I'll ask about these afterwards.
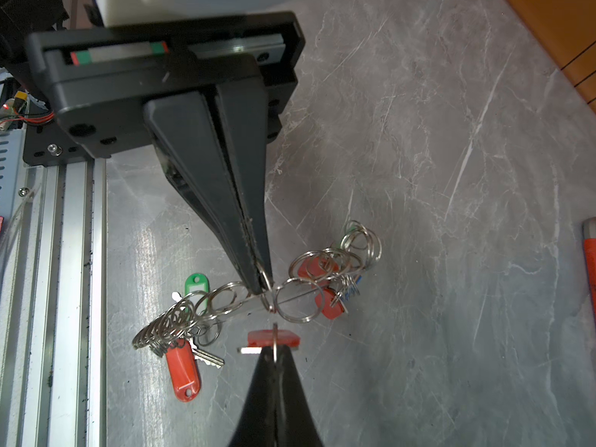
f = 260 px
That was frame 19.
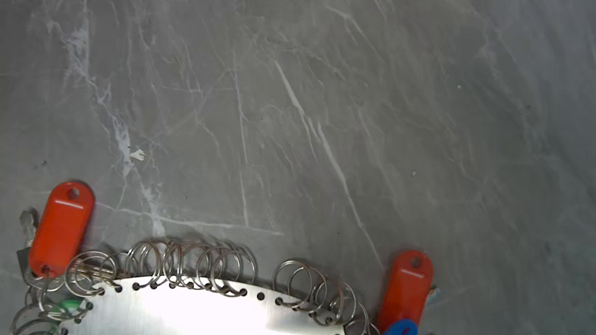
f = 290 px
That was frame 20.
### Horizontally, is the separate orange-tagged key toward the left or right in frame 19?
left

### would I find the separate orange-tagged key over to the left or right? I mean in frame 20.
left

